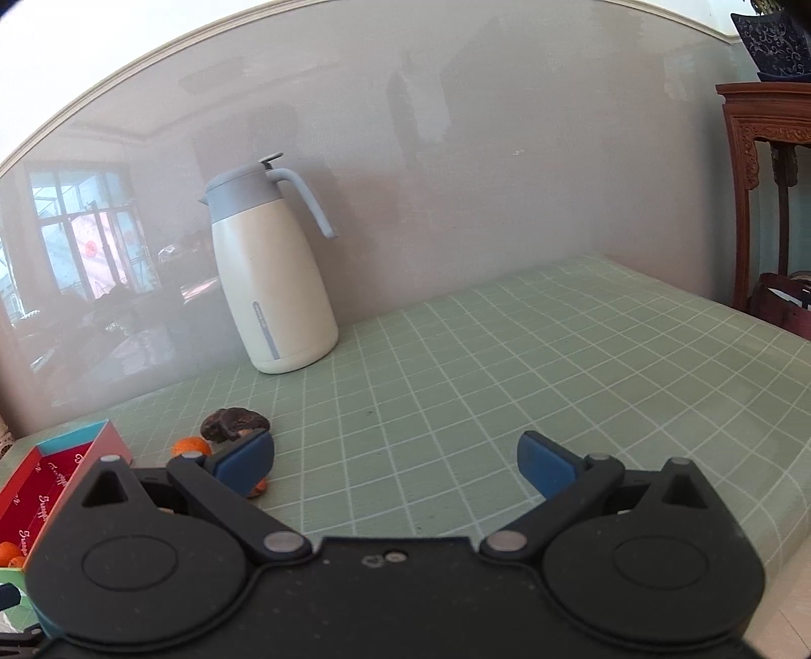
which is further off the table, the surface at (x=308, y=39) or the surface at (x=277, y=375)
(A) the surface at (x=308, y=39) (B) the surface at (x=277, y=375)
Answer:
A
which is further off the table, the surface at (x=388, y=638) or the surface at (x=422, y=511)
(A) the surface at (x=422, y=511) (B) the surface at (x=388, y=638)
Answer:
B
